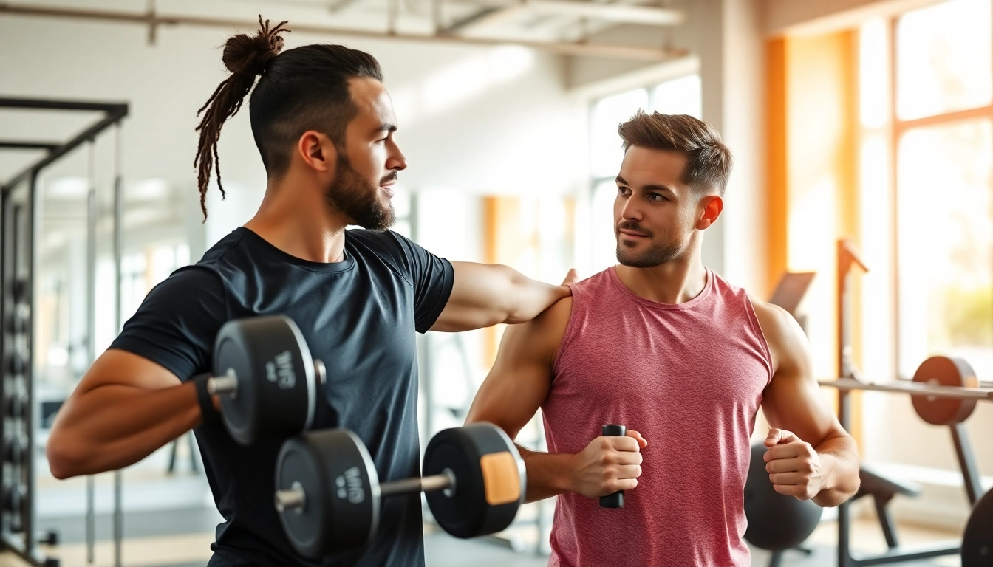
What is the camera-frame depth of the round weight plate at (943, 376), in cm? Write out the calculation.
Edges: (943, 356), (943, 425)
Real size across the line of sight ≈ 27.3 cm
Size in the image = 425 - 356 = 69 px
Focal length ≈ 1050 px
Depth = focal length * real size / size in the image = 1050 * 27.3 / 69 = 415.4 cm
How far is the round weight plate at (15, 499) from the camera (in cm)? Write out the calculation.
Edges: (15, 485), (15, 513)
Real size across the line of sight ≈ 14.6 cm
Size in the image = 513 - 485 = 28 px
Depth = focal length * real size / size in the image = 1050 * 14.6 / 28 = 547.5 cm
